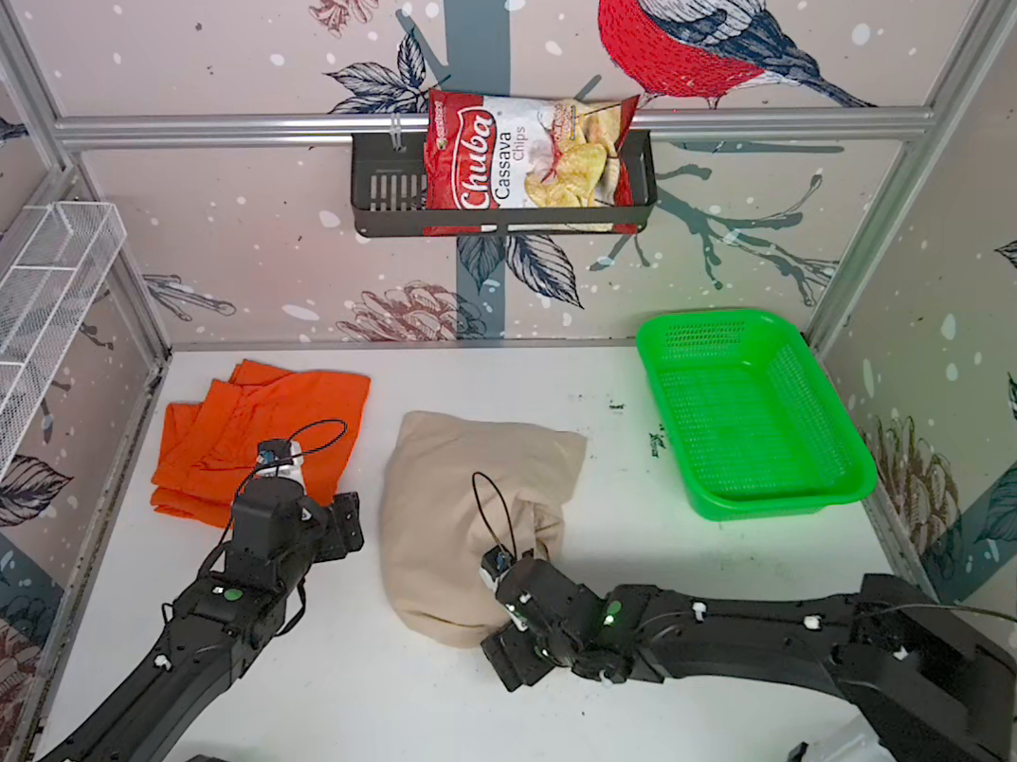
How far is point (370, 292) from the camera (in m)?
1.199
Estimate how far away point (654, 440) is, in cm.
110.2
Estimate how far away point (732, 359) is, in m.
1.189
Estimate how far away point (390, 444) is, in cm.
109.0
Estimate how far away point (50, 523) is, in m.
0.962
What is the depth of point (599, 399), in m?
1.152
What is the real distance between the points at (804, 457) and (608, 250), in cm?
45.1
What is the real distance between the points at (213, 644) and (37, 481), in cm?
53.5
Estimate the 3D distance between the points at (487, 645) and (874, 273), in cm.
87.2
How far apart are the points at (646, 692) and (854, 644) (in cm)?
42.4
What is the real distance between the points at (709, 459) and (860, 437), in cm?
29.3
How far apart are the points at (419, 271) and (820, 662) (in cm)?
86.2
